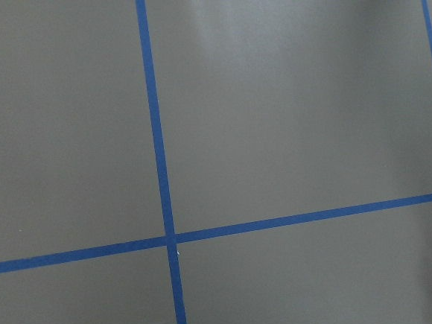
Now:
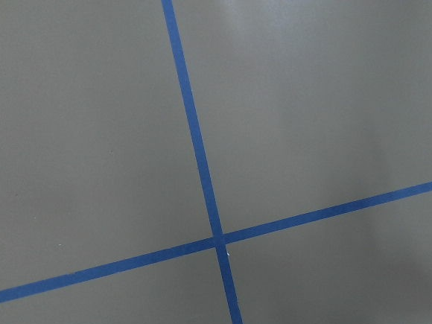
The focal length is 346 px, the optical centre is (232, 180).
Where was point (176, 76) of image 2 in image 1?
[145, 87]
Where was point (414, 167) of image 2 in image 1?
[357, 188]
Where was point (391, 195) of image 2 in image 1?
[334, 211]
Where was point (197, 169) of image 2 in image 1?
[157, 172]
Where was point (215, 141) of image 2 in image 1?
[176, 148]
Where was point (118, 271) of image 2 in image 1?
[72, 260]
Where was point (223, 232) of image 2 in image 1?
[175, 232]
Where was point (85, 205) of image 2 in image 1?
[48, 197]
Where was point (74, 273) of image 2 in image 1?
[31, 258]
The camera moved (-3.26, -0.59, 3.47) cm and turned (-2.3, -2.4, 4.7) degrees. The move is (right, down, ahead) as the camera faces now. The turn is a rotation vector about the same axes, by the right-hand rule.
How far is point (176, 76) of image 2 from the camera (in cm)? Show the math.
Match in image 1: (145, 87)
Lens distortion: small
Without the rotation = (145, 87) rotated by (2.3, 2.4, -4.7) degrees = (151, 80)
Shift in x = 151 - 176 = -25 px
Pixels from centre = 151 - 232 = -81 px
Depth = (focal length * move right - pixels from centre * move ahead) / shift = (346 * (-3.26) - (-81) * 3.47) / (-25) = (-1127.96 - (-281.07)) / (-25) = -846.89 / (-25) = 33.9 cm
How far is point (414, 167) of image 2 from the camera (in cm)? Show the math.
Match in image 1: (357, 188)
Lens distortion: small
Without the rotation = (357, 188) rotated by (2.3, 2.4, -4.7) degrees = (373, 163)
Shift in x = 373 - 414 = -41 px
Pixels from centre = 373 - 232 = 141 px
Depth = (focal length * move right - pixels from centre * move ahead) / shift = (346 * (-3.26) - 141 * 3.47) / (-41) = (-1127.96 - 489.27) / (-41) = -1617.23 / (-41) = 39.4 cm
